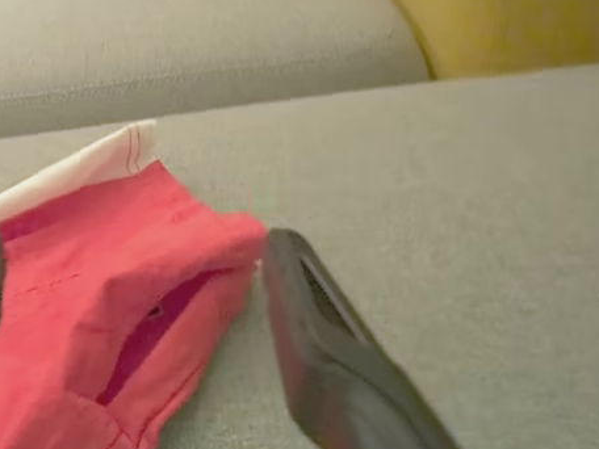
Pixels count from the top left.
further back: the spot at (26, 158) or the spot at (501, 64)	The spot at (501, 64).
the spot at (523, 126) camera depth	37.1 centimetres.
distance camera to the spot at (25, 117)	56.4 centimetres.
the spot at (42, 427) distance from viewpoint	17.6 centimetres.
